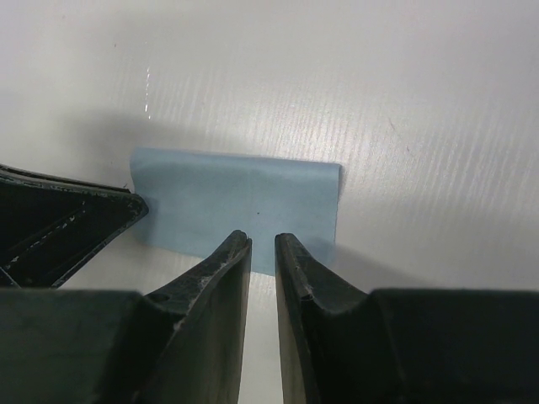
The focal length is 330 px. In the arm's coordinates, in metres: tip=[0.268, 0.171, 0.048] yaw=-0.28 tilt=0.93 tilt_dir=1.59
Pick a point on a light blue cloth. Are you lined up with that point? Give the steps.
Light blue cloth: pixel (200, 197)
Where the gripper would land, going straight down: (290, 232)
Offset right in the picture ≈ -0.059 m
Offset up in the picture ≈ 0.020 m
Picture right, in the arm's axes = (cos(yaw), sin(yaw)) = (cos(-0.28), sin(-0.28)) = (0.961, -0.276)
Picture up, in the arm's axes = (-sin(yaw), cos(yaw)) = (0.276, 0.961)
Move = offset right * picture right + offset up * picture up = -0.059 * (0.961, -0.276) + 0.020 * (0.276, 0.961) = (-0.051, 0.036) m
Goal = tip + move = (0.268, 0.171) + (-0.051, 0.036) = (0.217, 0.207) m
Distance to move = sqrt((-0.051)^2 + 0.036^2) = 0.062 m
Lined up (within 0.02 m)? 0.062 >= 0.02, so no
